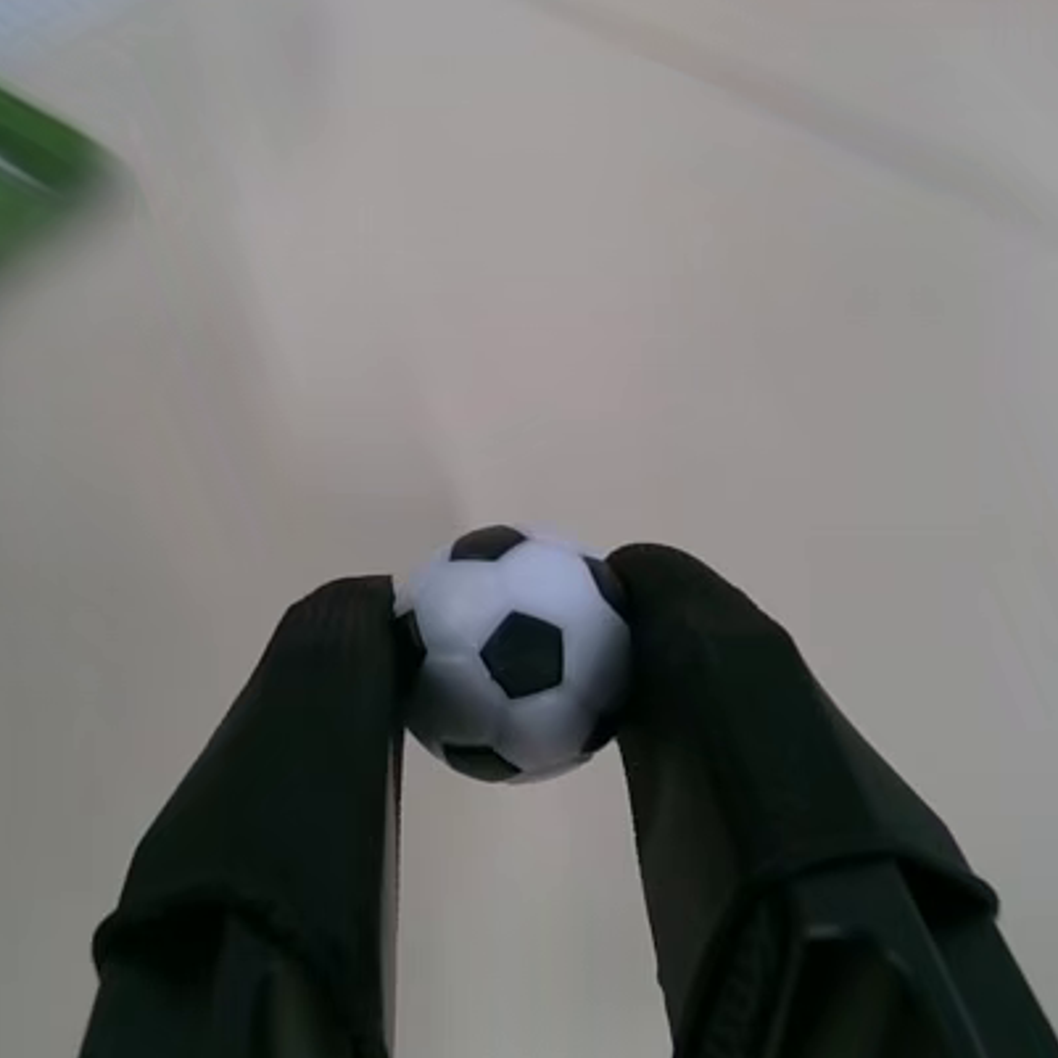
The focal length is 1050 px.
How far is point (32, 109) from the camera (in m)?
0.209
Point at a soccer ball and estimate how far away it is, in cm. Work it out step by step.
Pixel: (513, 653)
Endpoints: (503, 529), (528, 778)
Size in the image = √((528 - 503)² + (778 - 529)²) = 250 px
True size ≈ 2.1 cm
Distance from the camera = focal length · true size / size in the image = 1050 · 2.1 / 250 = 8.8 cm
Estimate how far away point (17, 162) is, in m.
0.202
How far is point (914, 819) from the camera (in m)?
0.064
